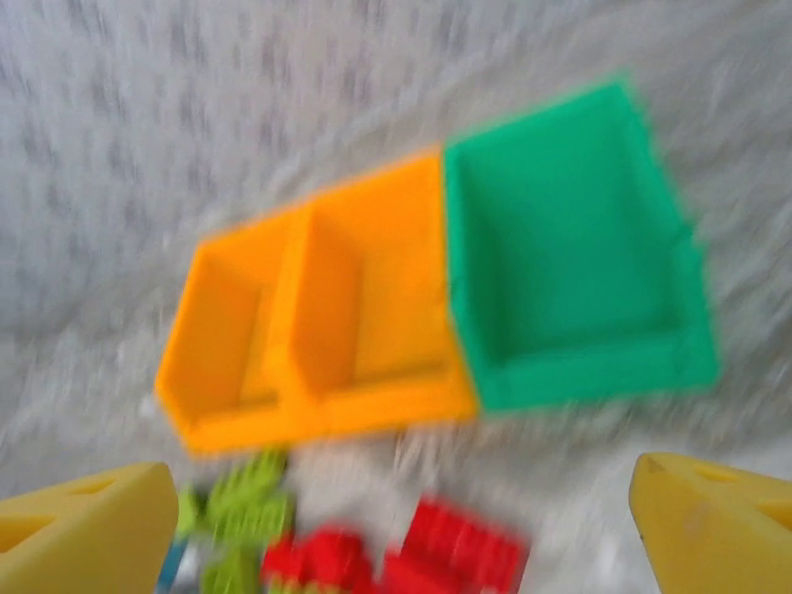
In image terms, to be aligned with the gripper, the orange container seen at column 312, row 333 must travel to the right.
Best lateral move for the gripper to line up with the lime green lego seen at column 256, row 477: left.
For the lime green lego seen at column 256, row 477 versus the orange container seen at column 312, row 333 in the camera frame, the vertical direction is down.
